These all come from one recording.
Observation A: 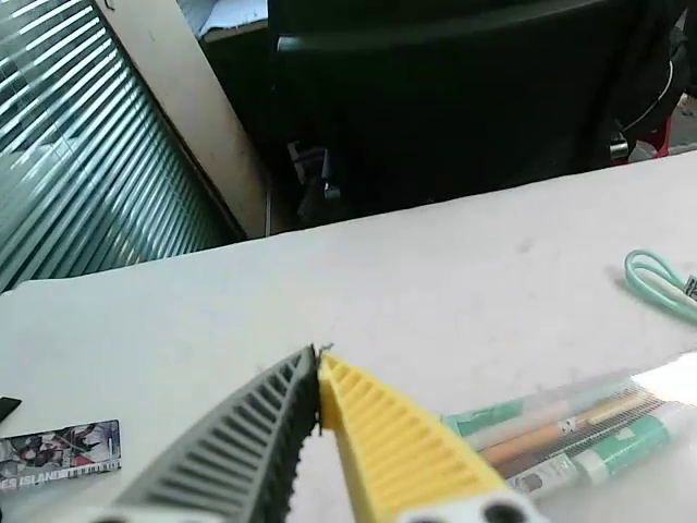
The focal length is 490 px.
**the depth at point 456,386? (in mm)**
383

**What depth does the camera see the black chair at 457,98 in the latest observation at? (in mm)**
650

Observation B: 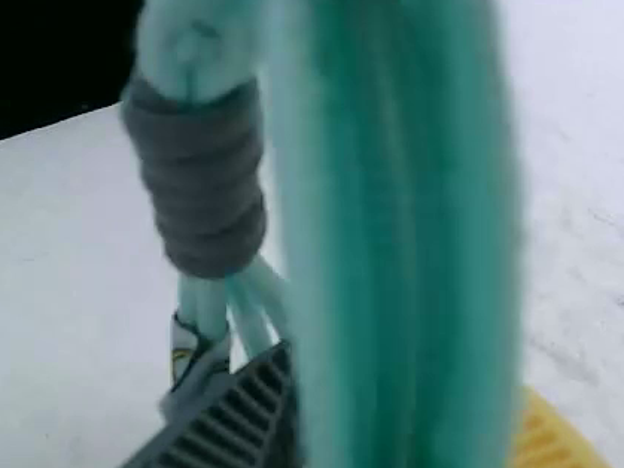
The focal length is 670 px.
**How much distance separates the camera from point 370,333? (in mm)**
104

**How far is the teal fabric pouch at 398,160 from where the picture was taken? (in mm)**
101

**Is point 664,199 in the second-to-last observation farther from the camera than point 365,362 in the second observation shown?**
yes

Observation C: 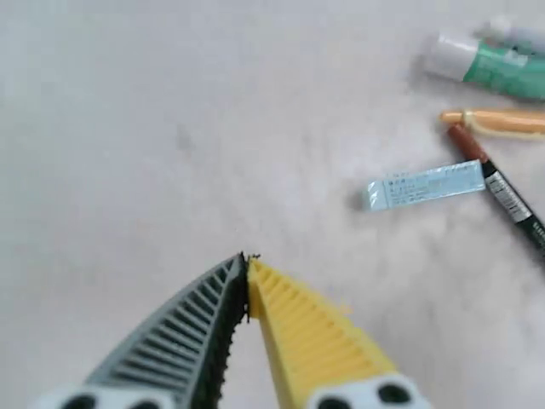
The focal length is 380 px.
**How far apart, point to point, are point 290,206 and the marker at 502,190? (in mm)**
111

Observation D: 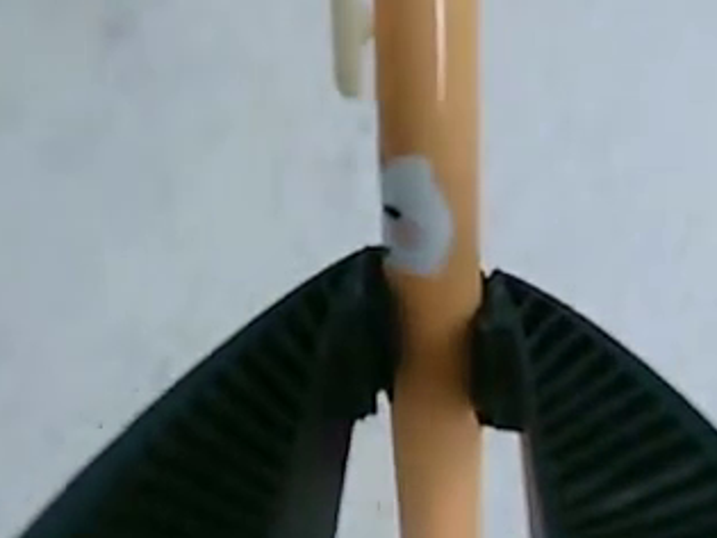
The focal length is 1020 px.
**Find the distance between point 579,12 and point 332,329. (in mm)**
187

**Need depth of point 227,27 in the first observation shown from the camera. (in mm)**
1304

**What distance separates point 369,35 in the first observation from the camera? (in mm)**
580

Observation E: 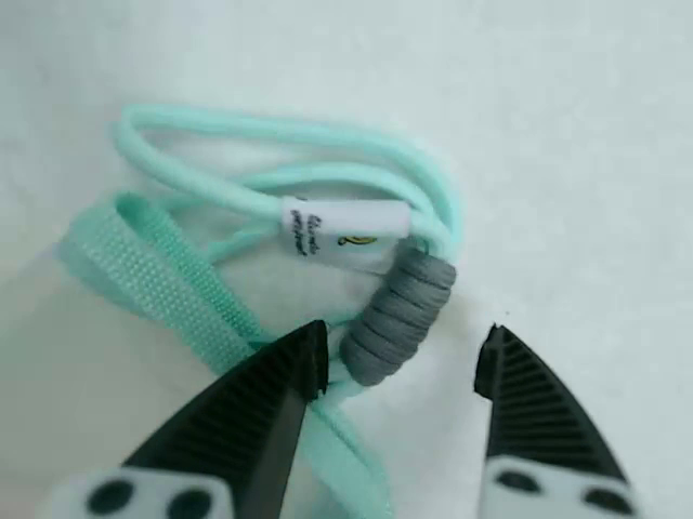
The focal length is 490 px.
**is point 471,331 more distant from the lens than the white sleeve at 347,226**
yes

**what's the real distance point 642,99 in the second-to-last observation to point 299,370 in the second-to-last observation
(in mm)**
201

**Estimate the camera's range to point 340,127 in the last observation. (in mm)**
131

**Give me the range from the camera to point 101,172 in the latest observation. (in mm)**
135

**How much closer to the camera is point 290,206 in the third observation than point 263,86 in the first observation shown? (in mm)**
1222

